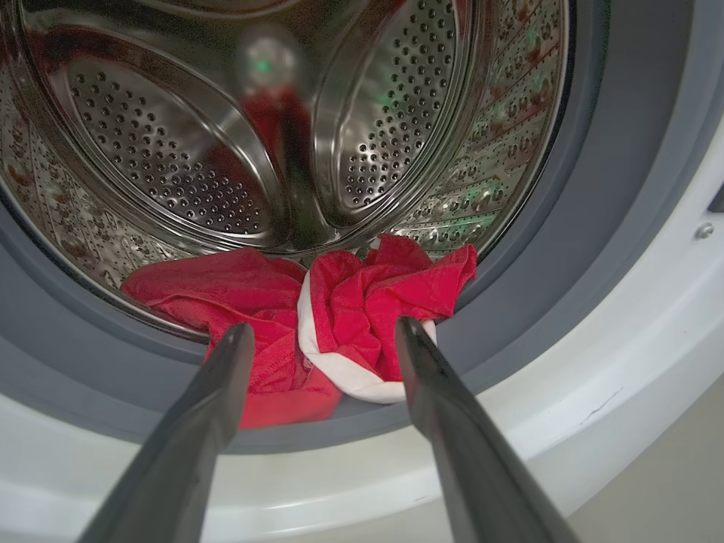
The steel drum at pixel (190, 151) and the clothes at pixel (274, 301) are 27 cm apart.
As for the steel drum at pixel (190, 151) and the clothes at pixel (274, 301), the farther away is the steel drum.
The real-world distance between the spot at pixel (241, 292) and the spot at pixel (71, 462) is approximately 14 cm.
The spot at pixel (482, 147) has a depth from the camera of 42 cm.
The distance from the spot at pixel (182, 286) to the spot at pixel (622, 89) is 29 cm.
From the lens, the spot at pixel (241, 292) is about 27 cm away.
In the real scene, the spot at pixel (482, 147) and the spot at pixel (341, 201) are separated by 19 cm, point to point.
